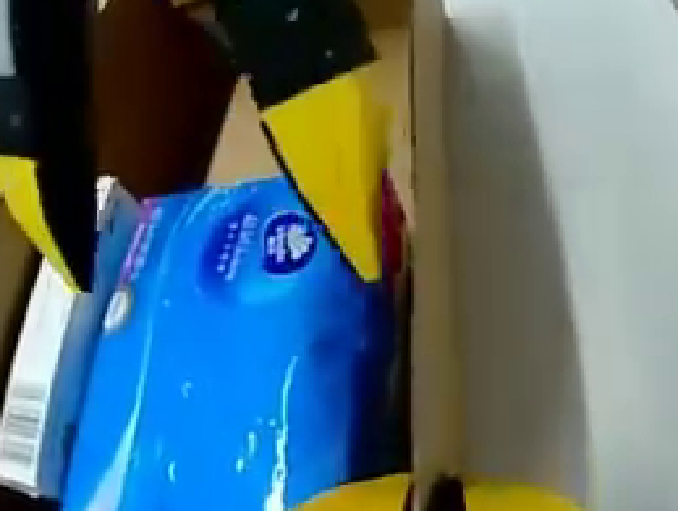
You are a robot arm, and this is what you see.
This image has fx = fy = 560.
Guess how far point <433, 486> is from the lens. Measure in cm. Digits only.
10.2

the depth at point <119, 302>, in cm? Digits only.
17.2

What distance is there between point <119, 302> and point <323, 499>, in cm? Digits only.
10.7

